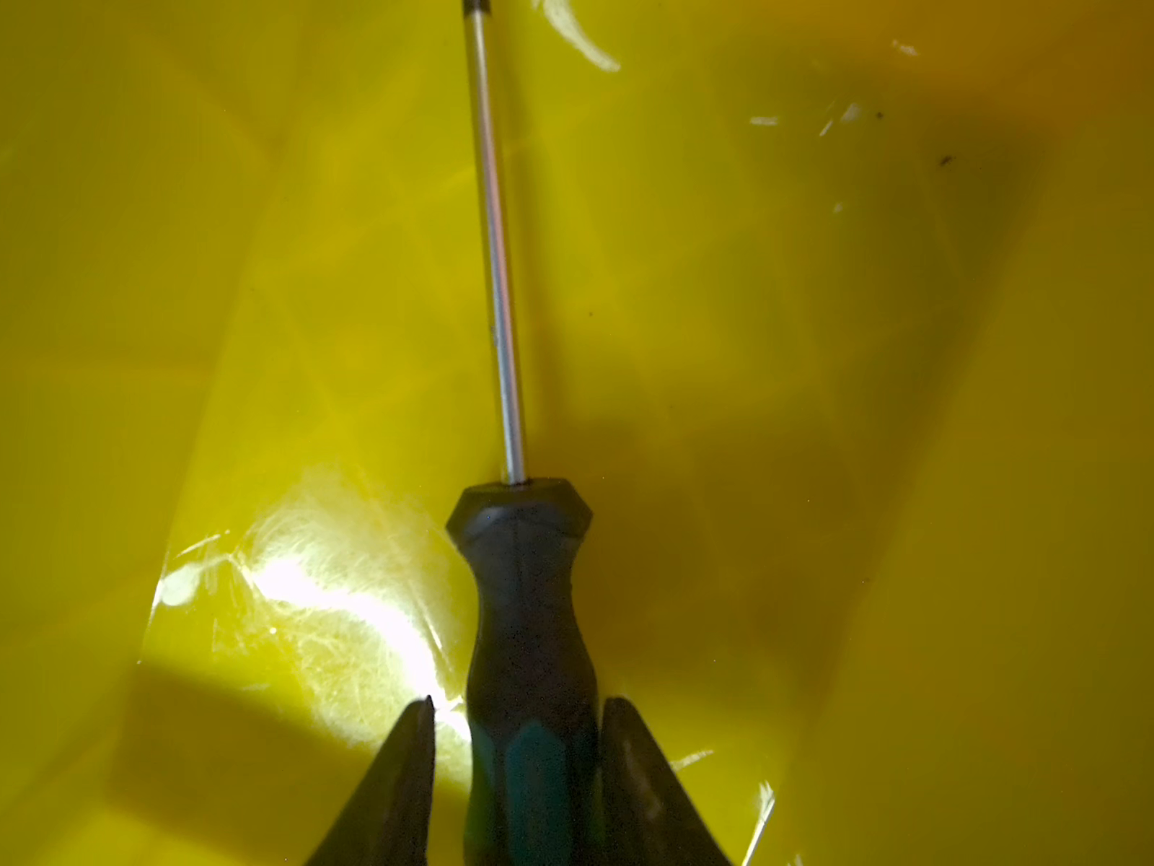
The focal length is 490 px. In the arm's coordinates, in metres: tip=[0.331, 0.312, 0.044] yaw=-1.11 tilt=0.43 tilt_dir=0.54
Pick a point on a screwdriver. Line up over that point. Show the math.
Screwdriver: pixel (532, 600)
Going straight down, the gripper lands at: (516, 717)
Gap right in the picture ~ 0.003 m
Gap up in the picture ~ 0.024 m
Picture right, in the arm's axes = (cos(yaw), sin(yaw)) = (cos(-1.11), sin(-1.11)) = (0.445, -0.896)
Picture up, in the arm's axes = (-sin(yaw), cos(yaw)) = (0.896, 0.445)
Move = gap right * picture right + gap up * picture up = 0.003 * (0.445, -0.896) + 0.024 * (0.896, 0.445) = (0.023, 0.008) m
Target = tip + move = (0.331, 0.312) + (0.023, 0.008) = (0.354, 0.320) m
Distance to move = sqrt(0.023**2 + 0.008**2) = 0.024 m
Lined up to begin with (within 0.02 m)? 0.024 >= 0.02, so no
